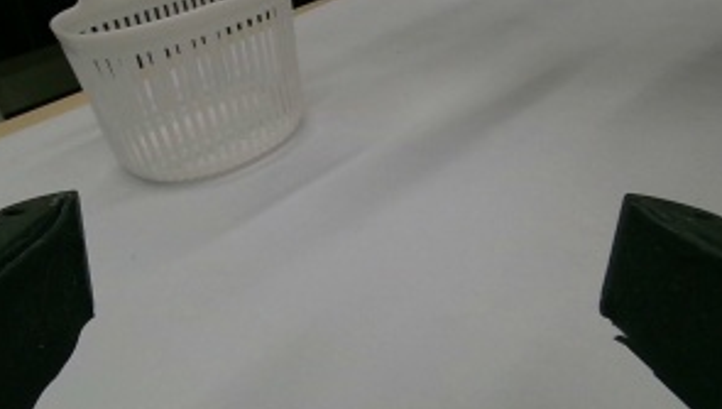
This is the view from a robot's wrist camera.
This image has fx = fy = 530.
Please report how much more distance separates the camera from the basket @ (184, 69) than from pixel (192, 385). (in centimeters) No need to be exact.
~8 centimeters

Measure pixel (165, 258) to pixel (192, 385), straight line. (in centimeters) No need to be exact.
~8 centimeters

what's the real distance the basket @ (184, 69) to pixel (554, 57)
(in centimeters) No need to be exact.
~28 centimeters

Hey, which is nearer the camera, pixel (554, 57) or pixel (255, 143)?
pixel (255, 143)

